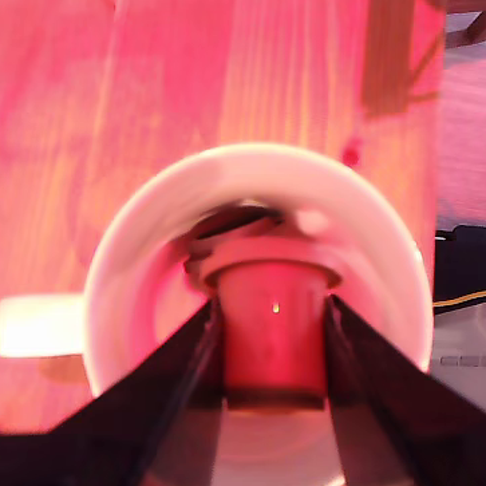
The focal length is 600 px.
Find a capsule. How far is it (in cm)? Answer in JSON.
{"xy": [271, 328], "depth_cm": 10.6}
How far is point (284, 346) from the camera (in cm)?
10.6
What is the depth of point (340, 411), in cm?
10.4
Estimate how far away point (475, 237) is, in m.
0.926
